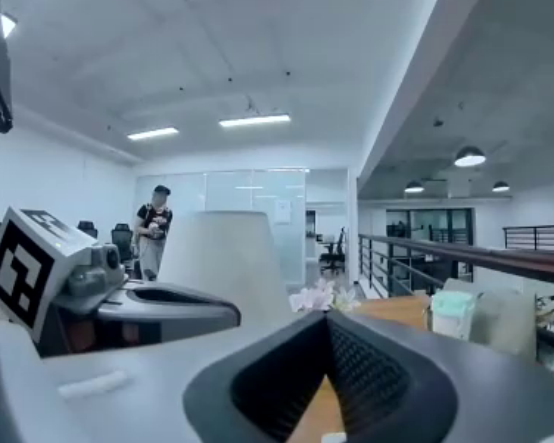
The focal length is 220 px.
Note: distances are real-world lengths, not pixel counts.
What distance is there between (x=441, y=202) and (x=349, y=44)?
489.6cm

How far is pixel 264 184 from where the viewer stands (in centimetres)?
456.8

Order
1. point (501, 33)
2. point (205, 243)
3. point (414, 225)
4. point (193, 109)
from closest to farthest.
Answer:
point (205, 243), point (501, 33), point (193, 109), point (414, 225)

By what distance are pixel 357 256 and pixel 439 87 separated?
3.319 m

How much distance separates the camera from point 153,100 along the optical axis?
424.0 cm

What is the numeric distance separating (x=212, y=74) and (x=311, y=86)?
67.75 inches

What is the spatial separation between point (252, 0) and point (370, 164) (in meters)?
2.822

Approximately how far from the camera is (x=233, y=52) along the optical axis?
2861 mm

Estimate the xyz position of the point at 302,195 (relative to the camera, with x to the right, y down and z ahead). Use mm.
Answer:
(502, -524, 4391)

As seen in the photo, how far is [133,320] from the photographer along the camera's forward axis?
138mm

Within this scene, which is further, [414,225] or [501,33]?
[414,225]

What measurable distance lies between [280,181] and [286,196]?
334mm

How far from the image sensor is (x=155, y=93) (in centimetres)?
399.4

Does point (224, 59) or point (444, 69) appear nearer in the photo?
point (444, 69)

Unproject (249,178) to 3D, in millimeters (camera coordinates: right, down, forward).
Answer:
(-580, -879, 4650)

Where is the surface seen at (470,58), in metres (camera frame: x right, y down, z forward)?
(2.414, -2.138, 1.742)

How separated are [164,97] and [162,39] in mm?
1671

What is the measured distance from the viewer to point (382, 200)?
5613 millimetres

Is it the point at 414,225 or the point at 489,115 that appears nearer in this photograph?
the point at 489,115

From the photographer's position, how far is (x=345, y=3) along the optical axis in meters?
1.756

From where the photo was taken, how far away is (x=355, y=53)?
97.92 inches

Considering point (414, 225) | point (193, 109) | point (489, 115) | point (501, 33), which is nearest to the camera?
point (501, 33)

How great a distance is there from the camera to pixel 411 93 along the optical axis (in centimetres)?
134.0
